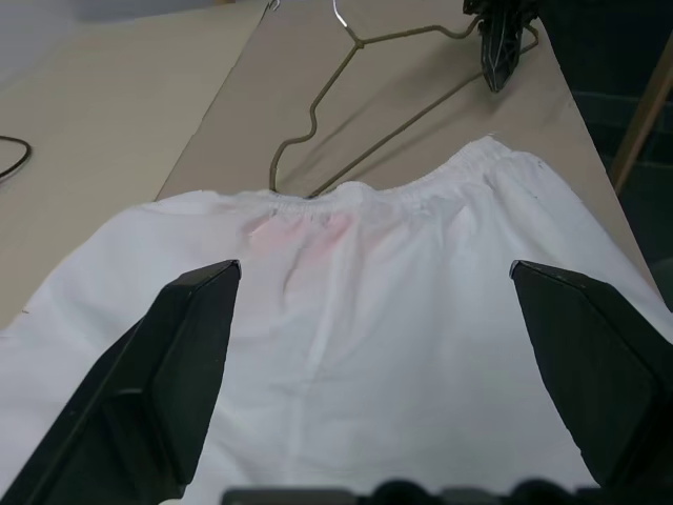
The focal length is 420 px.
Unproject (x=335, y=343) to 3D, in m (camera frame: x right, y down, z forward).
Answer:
(0.000, 0.056, 0.259)

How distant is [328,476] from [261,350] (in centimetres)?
8.5

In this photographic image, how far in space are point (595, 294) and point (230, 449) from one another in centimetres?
21.0

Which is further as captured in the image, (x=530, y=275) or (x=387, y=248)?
(x=387, y=248)

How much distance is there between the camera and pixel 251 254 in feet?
1.04

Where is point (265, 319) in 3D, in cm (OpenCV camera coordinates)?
(-4.7, 4.4, 27.7)

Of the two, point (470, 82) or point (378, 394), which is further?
point (470, 82)

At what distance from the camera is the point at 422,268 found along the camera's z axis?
288mm

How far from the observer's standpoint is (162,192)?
41.8 cm

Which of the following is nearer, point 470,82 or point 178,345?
point 178,345

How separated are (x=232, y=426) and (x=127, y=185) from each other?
311 millimetres

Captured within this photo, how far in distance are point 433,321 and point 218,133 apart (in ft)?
1.10

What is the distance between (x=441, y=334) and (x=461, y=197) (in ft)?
0.40

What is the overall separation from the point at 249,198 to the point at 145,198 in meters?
0.13

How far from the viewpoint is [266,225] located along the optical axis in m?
0.34

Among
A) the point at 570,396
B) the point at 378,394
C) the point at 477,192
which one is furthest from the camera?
the point at 477,192

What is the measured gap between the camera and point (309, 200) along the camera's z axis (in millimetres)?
344

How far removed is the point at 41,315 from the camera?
31.3 cm

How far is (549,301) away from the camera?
0.293 feet

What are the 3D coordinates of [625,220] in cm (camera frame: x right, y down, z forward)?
(20.3, -2.4, 28.8)

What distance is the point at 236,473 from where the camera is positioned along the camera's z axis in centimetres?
21.9

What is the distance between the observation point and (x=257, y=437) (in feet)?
0.75

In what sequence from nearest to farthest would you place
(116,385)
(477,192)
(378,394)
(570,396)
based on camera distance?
(116,385)
(570,396)
(378,394)
(477,192)
